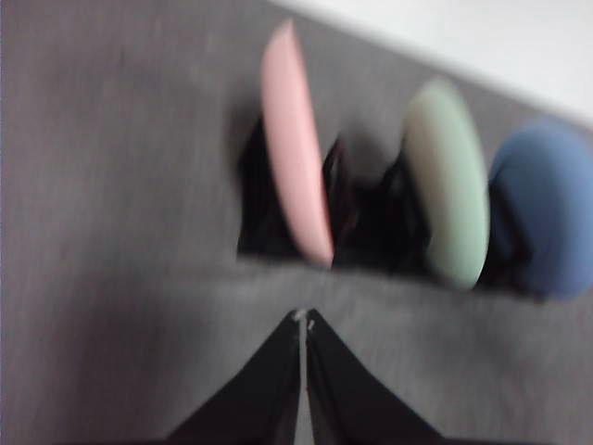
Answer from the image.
What's the distance to the surface at (502, 269) from the camera position? 469mm.
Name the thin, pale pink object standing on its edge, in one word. Plate
Depth comparison between the blue plate seen at (547, 218) and the pink plate seen at (295, 190): which is farther? The blue plate.
Which sits further from the lens, the surface at (270, 222) or the surface at (511, 326)? The surface at (511, 326).
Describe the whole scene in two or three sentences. Three plates, one pink, one pale green and one blue, stand on edge in a black rack on a dark grey surface. The black tips of a gripper reach in from the bottom of the view, and a bright white area shows beyond the surface at the top right. The picture is somewhat blurry.
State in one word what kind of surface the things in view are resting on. Table
Is the green plate seen at (449, 181) nearer the camera than the surface at (362, 52), or is it the reverse? The green plate seen at (449, 181).
